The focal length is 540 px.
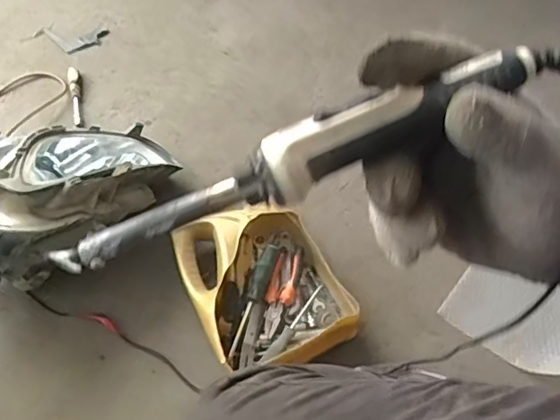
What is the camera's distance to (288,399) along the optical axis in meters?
0.420

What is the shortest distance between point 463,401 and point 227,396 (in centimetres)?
18.1

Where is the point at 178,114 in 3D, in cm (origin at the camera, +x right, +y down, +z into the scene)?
(-20.9, -19.7, 111.3)

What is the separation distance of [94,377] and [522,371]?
64.4cm

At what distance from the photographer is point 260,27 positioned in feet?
3.936

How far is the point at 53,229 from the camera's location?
0.776 meters

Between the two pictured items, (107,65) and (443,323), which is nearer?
(443,323)

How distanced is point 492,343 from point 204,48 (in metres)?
0.839

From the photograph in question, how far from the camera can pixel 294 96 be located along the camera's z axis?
1.081 m

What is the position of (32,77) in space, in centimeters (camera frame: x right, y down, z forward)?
(-52.9, -28.3, 115.7)

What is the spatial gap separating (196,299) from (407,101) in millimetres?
621

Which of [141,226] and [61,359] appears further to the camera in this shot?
[61,359]

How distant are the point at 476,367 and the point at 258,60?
73.9cm

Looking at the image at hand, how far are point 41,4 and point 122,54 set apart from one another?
0.269 meters

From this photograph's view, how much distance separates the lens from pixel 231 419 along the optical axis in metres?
0.410

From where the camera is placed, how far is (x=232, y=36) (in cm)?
120.7

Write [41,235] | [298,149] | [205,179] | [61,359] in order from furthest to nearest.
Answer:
1. [205,179]
2. [61,359]
3. [41,235]
4. [298,149]

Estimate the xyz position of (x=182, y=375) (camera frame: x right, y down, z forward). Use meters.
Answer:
(-0.147, 0.250, 0.816)

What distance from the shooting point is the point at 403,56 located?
0.722 ft

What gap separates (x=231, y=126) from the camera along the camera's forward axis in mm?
1078

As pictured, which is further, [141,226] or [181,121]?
[181,121]

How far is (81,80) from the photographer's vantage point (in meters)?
1.151

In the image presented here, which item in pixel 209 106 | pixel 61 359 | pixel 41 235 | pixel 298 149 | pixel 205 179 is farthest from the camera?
pixel 209 106
